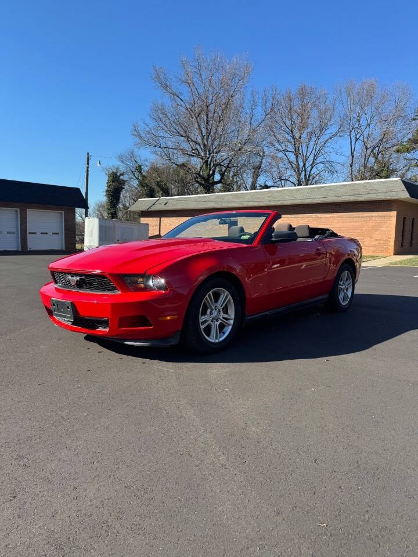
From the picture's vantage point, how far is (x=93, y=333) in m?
3.82

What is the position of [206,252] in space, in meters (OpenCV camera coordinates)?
(-0.02, -0.26, 4.09)

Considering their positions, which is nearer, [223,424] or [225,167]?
[223,424]

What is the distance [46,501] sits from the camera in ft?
6.50

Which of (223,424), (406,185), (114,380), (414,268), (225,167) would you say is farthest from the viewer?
(225,167)

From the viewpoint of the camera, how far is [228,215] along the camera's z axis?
5.52 m

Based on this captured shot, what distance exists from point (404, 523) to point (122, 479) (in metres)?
1.40

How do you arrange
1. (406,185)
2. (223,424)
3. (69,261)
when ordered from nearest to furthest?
1. (223,424)
2. (69,261)
3. (406,185)

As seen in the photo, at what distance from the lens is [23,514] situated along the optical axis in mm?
1891

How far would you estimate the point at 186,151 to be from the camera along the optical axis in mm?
40406

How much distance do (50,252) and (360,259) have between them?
23506mm

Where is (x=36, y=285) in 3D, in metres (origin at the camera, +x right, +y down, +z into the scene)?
(-4.13, 0.16, 9.65)

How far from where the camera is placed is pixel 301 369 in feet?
12.5

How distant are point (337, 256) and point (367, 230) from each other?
18.1 m

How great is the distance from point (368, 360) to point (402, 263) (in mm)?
15555

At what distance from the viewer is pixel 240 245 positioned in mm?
4516

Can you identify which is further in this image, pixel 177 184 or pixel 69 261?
pixel 177 184

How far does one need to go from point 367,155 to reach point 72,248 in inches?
1268

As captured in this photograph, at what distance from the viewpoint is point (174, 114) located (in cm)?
3944

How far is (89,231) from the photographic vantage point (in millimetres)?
22953

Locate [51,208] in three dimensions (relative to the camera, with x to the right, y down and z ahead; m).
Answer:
(-11.20, -5.03, 28.64)

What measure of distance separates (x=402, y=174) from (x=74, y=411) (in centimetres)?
4502
